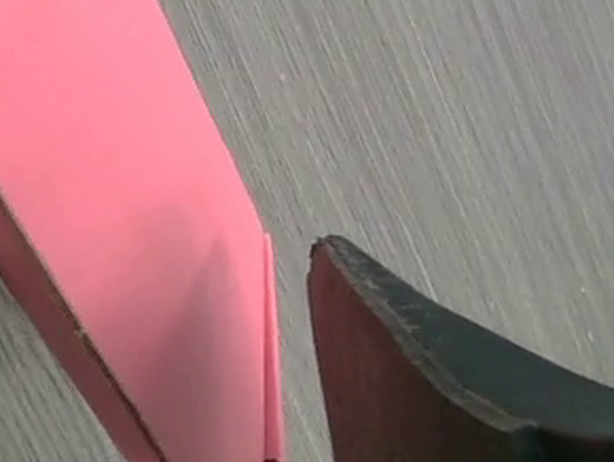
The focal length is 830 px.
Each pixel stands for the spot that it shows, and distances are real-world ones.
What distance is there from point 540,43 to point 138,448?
34.7 cm

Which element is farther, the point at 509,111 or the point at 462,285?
the point at 509,111

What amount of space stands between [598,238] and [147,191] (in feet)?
1.11

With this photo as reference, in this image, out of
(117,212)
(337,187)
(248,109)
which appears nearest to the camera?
(117,212)

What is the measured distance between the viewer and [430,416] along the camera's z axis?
0.277 ft

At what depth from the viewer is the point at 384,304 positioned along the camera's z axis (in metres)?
0.11

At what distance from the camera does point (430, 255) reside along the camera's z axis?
349mm

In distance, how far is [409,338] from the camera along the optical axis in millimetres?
99

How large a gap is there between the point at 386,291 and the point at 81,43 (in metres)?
0.06

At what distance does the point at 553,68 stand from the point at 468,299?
5.24 inches

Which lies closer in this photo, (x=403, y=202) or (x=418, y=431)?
(x=418, y=431)

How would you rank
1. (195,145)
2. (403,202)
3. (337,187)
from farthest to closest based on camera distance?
(403,202) > (337,187) > (195,145)

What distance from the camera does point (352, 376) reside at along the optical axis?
0.379 feet

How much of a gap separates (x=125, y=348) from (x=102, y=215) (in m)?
0.02

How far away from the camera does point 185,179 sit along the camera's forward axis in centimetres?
16.0

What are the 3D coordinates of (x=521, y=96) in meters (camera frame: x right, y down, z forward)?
(0.098, -0.063, 0.402)

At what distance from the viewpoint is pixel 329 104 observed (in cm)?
31.7

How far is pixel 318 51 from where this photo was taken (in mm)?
315

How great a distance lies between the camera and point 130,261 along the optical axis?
12.7 cm

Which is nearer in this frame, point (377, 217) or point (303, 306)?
point (303, 306)

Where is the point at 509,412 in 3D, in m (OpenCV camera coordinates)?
(0.016, 0.015, 0.074)

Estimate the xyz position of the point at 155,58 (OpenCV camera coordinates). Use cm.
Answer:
(-3.0, -3.4, 16.2)

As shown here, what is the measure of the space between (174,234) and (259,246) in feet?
0.17
